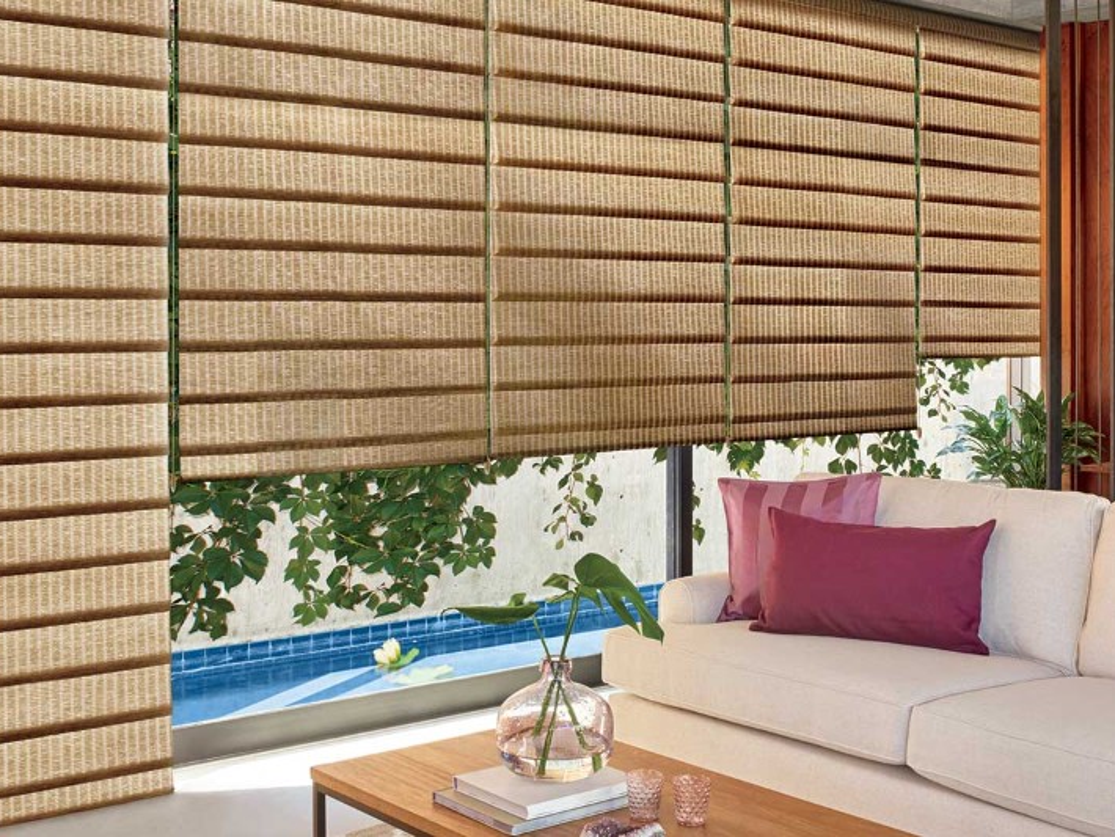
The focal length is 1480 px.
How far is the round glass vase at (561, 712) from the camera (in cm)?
277.1
